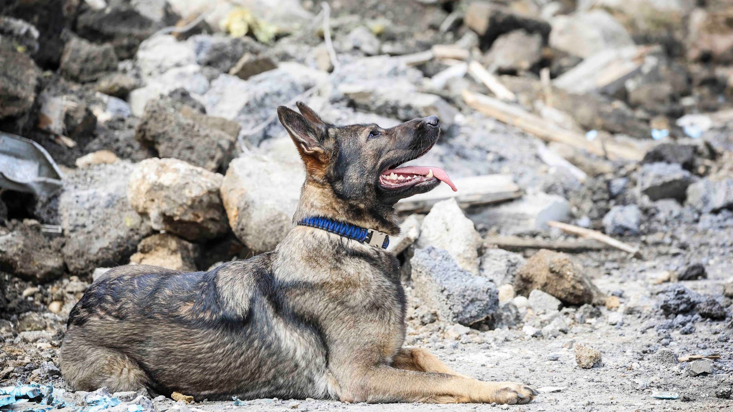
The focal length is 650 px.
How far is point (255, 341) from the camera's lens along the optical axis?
187 inches

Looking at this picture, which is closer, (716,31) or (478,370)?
(478,370)

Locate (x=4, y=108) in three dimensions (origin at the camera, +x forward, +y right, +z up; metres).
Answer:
(7.95, -4.45, 1.20)

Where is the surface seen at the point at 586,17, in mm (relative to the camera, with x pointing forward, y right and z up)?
(19109, 6482, 5566)

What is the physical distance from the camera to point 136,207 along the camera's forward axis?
7.52m

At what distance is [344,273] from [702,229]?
715 cm

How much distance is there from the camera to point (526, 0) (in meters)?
20.1

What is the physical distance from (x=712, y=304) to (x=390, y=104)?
5.99m

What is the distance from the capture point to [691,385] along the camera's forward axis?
4.83m

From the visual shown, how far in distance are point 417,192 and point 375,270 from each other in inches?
26.8

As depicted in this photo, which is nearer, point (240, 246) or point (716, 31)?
point (240, 246)

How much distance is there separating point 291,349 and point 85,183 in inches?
189

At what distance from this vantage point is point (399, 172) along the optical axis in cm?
514

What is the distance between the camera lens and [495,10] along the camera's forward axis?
54.4 feet

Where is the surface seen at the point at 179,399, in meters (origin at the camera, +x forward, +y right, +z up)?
(4.71, -1.36, -1.41)

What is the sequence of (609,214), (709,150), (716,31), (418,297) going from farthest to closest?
(716,31) > (709,150) > (609,214) > (418,297)

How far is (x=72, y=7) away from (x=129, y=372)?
9.36 metres

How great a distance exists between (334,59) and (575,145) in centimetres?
492

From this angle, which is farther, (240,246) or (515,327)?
(240,246)

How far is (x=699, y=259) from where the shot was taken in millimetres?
8680

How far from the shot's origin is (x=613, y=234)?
9719 mm

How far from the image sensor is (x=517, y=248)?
8.86 meters

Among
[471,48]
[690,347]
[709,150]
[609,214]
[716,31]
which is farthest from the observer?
[716,31]
